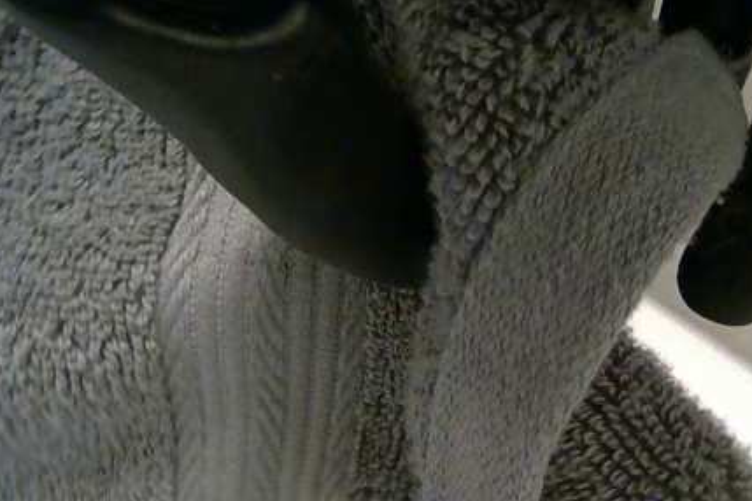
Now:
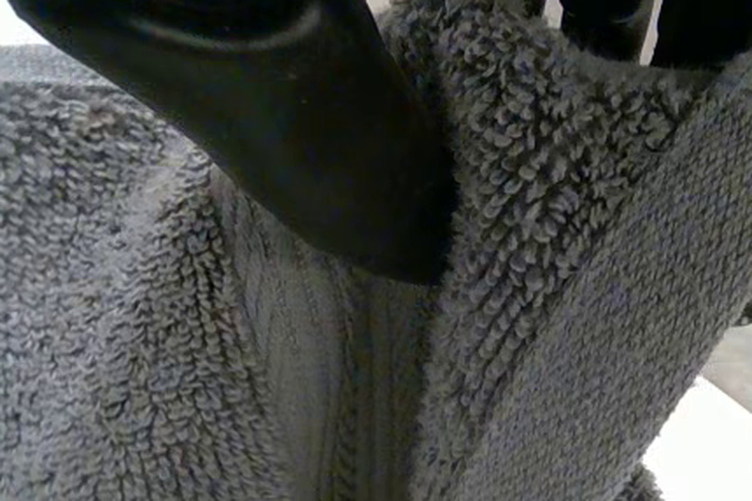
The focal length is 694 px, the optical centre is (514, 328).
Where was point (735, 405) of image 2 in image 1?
out of view
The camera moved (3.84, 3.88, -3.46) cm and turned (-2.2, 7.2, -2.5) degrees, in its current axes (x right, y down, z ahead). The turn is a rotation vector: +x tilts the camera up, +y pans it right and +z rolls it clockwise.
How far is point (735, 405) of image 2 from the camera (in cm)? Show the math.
Same point in image 1: out of view, so can't triangulate
Depth ≈ 68.2 cm
